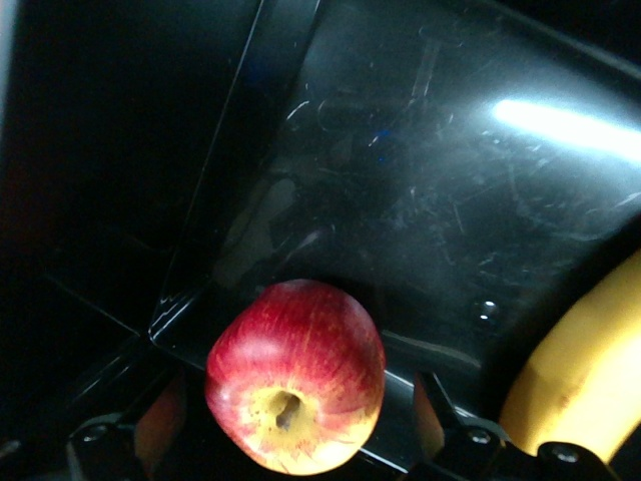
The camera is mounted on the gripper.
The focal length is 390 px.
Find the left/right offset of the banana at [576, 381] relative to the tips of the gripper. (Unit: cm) From here, 10.7cm to the right.
